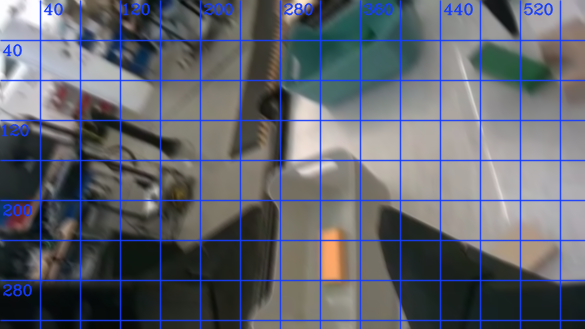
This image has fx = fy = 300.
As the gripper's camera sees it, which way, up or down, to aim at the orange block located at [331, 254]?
down
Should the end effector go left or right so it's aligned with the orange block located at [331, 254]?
right
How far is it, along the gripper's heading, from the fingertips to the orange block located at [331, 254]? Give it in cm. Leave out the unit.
20.7
